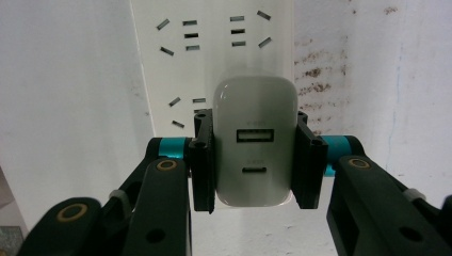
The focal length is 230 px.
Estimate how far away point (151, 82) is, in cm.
13.3
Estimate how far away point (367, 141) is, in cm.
17.5
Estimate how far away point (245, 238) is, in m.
0.202
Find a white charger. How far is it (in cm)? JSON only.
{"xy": [255, 98], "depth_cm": 8.8}
